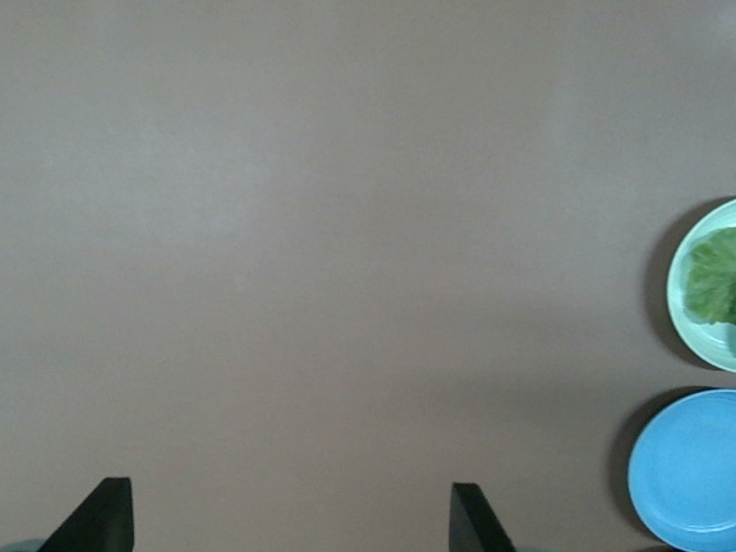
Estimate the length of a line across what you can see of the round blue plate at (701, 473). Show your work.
Actual size: about 18.9 cm
Edge pixels: (697, 392), (697, 551)
Size in pixels = 551 - 392 = 159 px
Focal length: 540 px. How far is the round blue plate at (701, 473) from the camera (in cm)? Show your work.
Depth = focal length * actual size / size in pixels = 540 * 18.9 / 159 = 64.2 cm
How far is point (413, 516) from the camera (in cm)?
65.6
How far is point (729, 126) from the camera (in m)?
0.587
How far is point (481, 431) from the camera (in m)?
0.640
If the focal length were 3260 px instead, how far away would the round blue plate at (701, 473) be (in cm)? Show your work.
Depth = focal length * actual size / size in pixels = 3260 * 18.9 / 159 = 387.5 cm
